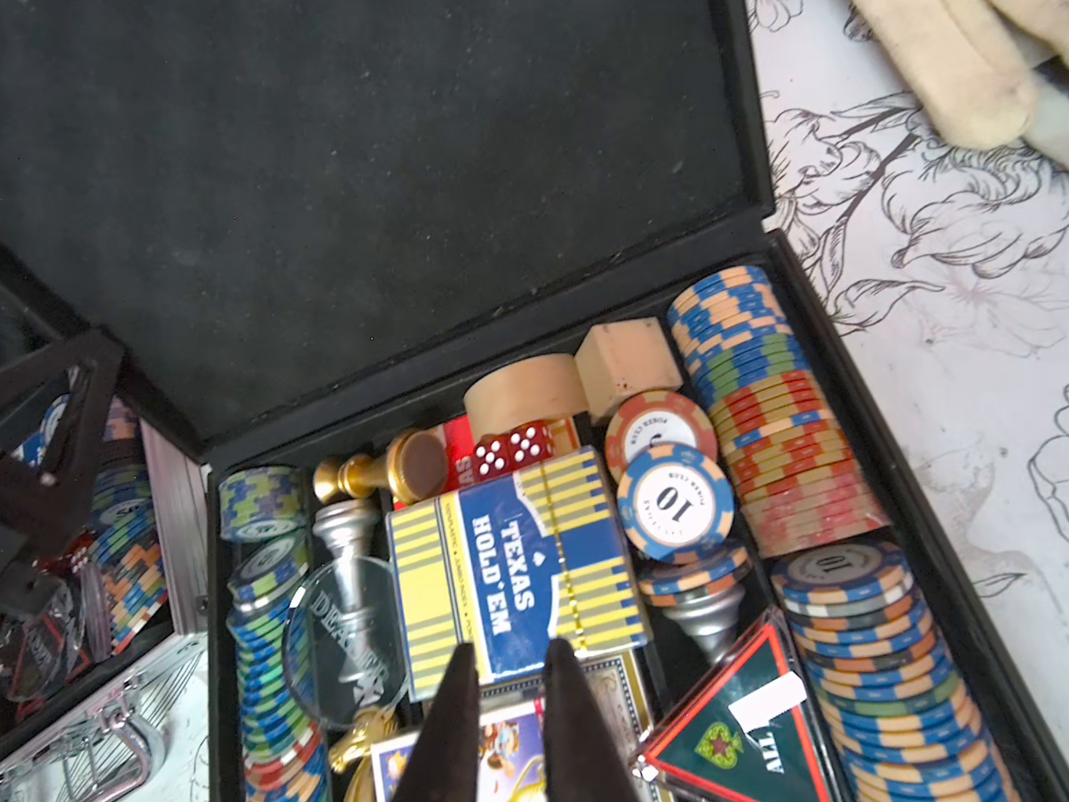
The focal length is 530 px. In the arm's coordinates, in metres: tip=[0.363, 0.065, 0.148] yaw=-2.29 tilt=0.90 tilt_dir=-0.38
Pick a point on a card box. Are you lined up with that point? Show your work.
Card box: pixel (519, 563)
Spot straight below the gripper: (617, 636)
Error right in the image: about -0.035 m
Error up in the image: about 0.021 m
Image right, in the arm's axes = (cos(yaw), sin(yaw)) = (cos(-2.29), sin(-2.29)) = (-0.659, -0.752)
Image up, in the arm's axes = (-sin(yaw), cos(yaw)) = (0.752, -0.659)
Move = error right * image right + error up * image up = -0.035 * (-0.659, -0.752) + 0.021 * (0.752, -0.659) = (0.039, 0.012) m
Target = tip + move = (0.363, 0.065) + (0.039, 0.012) = (0.402, 0.077) m
Length of the move = sqrt(0.039^2 + 0.012^2) = 0.041 m
Lined up (within 0.02 m)? 0.041 >= 0.02, so no
